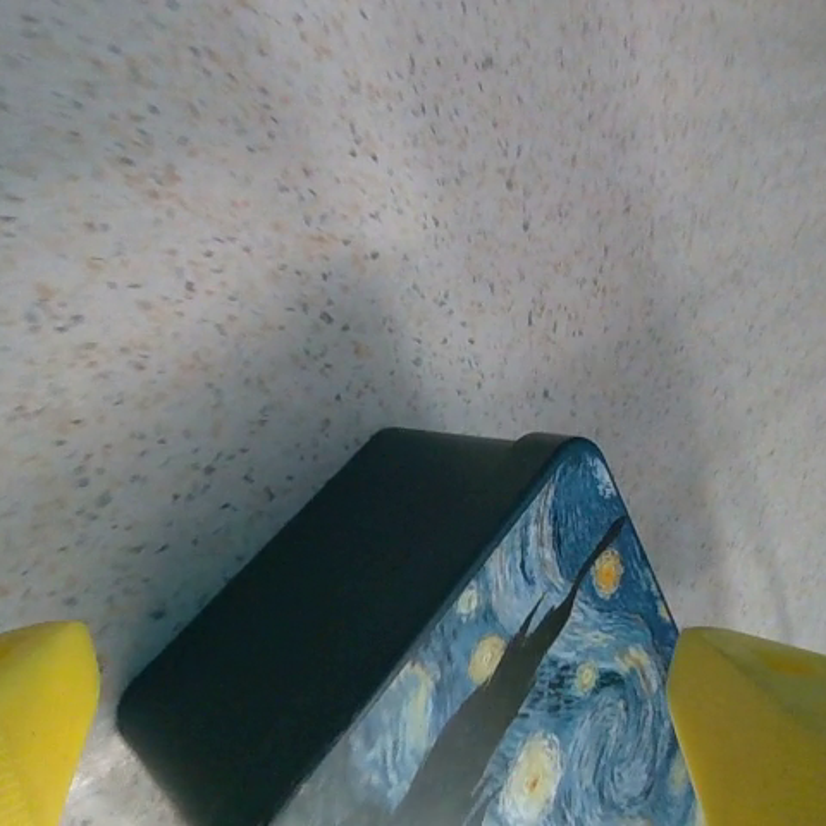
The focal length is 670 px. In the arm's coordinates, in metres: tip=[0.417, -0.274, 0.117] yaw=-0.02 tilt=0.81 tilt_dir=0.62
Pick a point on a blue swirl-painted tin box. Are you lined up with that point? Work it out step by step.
Blue swirl-painted tin box: at (443, 653)
Spot straight below the gripper: (126, 535)
Error right in the picture ~ 0.040 m
Error up in the picture ~ -0.018 m
Picture right, in the arm's axes = (cos(yaw), sin(yaw)) = (cos(-0.02), sin(-0.02)) = (1.000, -0.020)
Picture up, in the arm's axes = (-sin(yaw), cos(yaw)) = (0.020, 1.000)
Move = error right * picture right + error up * picture up = 0.040 * (1.000, -0.020) + (-0.018) * (0.020, 1.000) = (0.040, -0.019) m
Goal = tip + move = (0.417, -0.274) + (0.040, -0.019) = (0.457, -0.293) m
Length of the move = sqrt(0.040**2 + (-0.019)**2) = 0.044 m
Lined up (within 0.02 m)? 0.044 >= 0.02, so no
